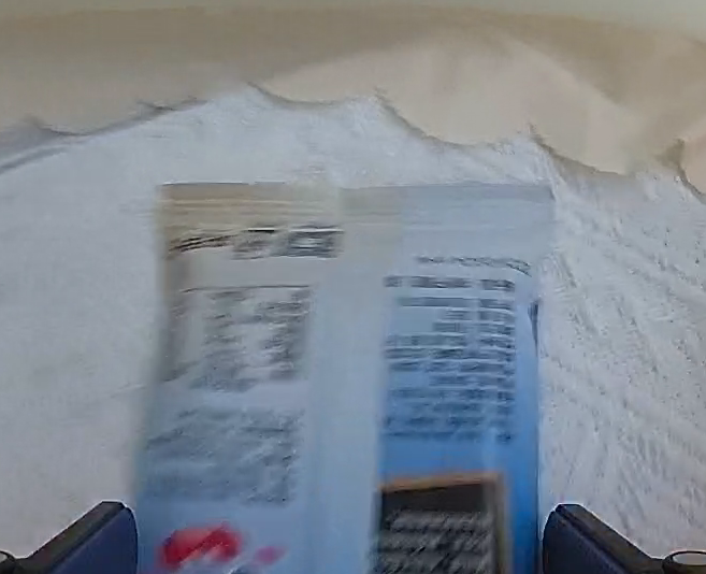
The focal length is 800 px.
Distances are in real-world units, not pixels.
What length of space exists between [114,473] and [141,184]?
0.079 metres

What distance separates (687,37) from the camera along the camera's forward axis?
7.43 inches

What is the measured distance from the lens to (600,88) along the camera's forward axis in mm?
199

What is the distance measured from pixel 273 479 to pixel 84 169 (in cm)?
11.2

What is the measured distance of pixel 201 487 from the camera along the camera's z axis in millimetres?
160

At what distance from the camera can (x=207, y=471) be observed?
161 millimetres

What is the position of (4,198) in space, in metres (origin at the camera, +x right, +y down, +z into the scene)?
(-0.101, -0.027, 0.217)

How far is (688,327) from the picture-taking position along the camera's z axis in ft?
0.572

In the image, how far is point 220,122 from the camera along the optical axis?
8.49 inches

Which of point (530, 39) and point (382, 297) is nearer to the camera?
point (382, 297)

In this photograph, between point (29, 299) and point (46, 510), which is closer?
point (46, 510)

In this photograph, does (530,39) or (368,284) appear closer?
(368,284)

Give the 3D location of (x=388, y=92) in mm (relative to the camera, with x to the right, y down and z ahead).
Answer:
(9, -52, 209)

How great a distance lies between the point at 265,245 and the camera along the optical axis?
19.1cm

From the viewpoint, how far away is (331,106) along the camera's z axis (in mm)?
211

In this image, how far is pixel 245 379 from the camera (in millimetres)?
170

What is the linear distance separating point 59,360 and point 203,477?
0.057 metres

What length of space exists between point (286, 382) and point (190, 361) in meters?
0.025

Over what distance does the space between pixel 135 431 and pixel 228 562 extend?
0.148 feet

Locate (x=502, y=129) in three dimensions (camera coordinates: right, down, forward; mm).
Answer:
(38, -41, 201)

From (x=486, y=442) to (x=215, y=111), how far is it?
12.1 cm
